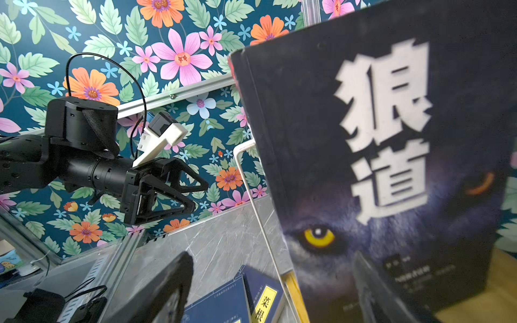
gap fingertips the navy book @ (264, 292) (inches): 14.0
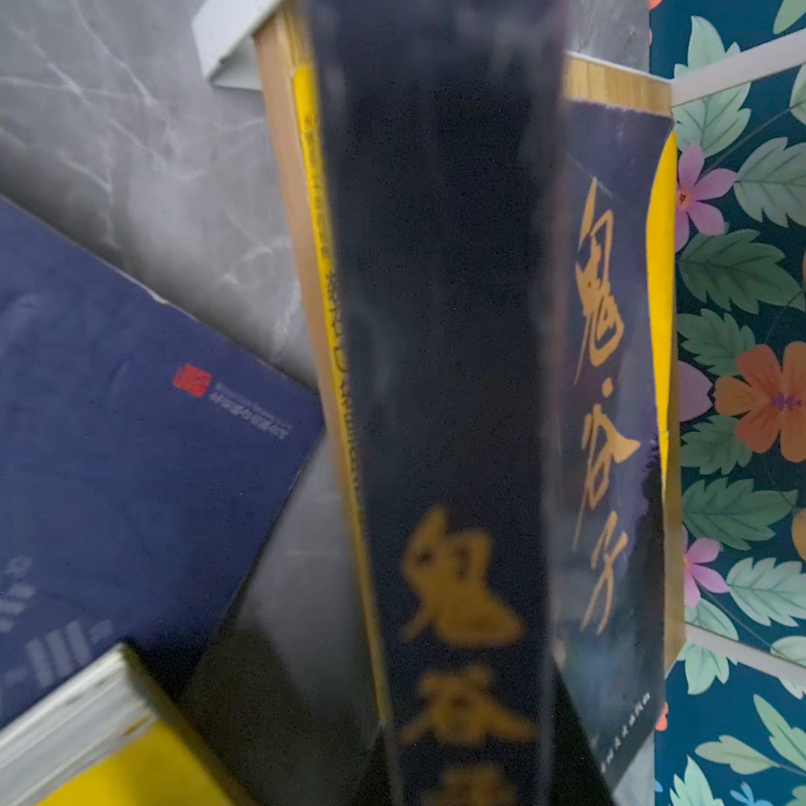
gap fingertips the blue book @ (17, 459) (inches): 3.6
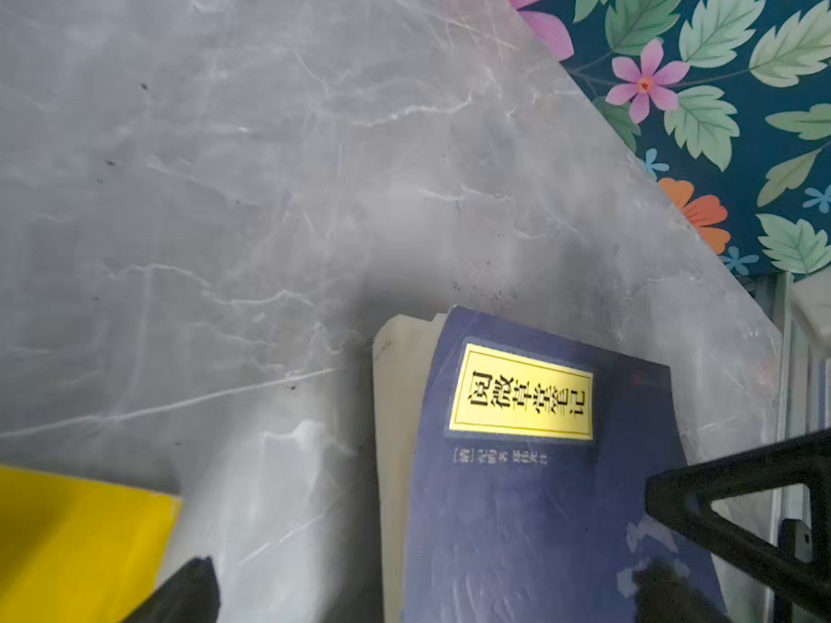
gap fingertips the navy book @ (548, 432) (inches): 5.1
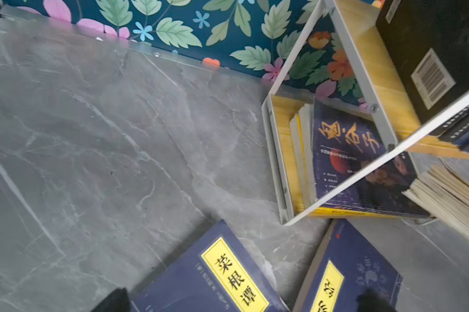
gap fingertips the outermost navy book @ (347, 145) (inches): 13.6
